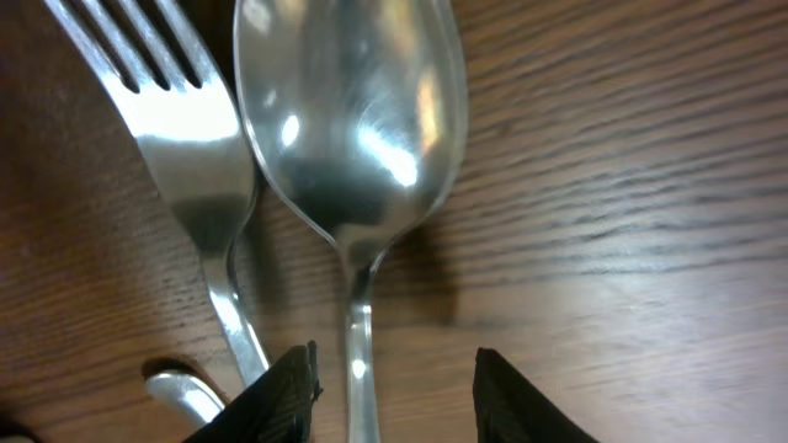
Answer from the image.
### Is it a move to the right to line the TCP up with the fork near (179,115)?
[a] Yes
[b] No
b

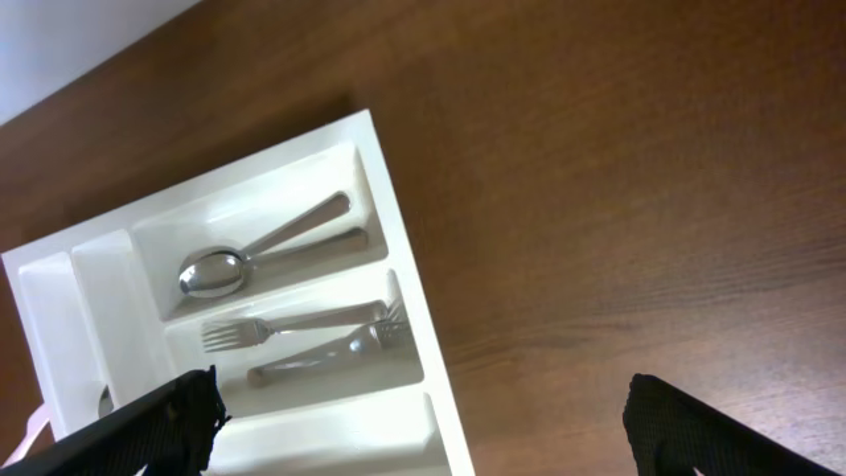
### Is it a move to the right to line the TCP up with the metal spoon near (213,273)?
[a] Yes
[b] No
b

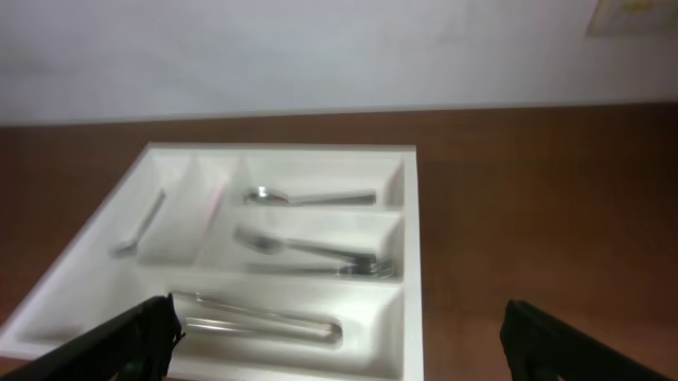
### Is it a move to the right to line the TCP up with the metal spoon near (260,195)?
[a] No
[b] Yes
a

